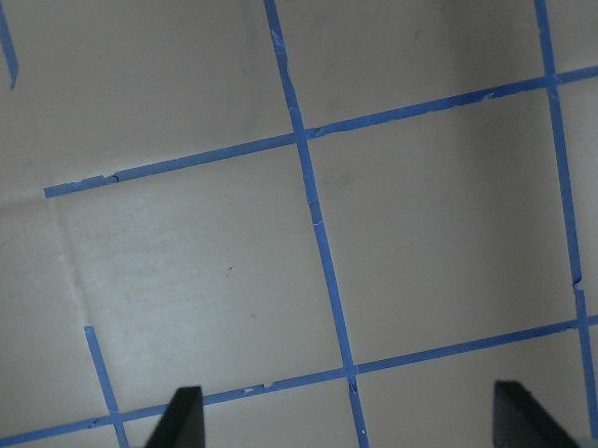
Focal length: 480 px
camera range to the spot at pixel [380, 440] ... 49.2 centimeters.
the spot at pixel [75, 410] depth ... 49.3 centimeters.
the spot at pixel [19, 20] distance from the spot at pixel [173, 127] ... 16.6 centimeters.
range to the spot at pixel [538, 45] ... 42.8 centimeters.
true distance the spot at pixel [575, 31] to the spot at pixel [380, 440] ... 43.9 centimeters.
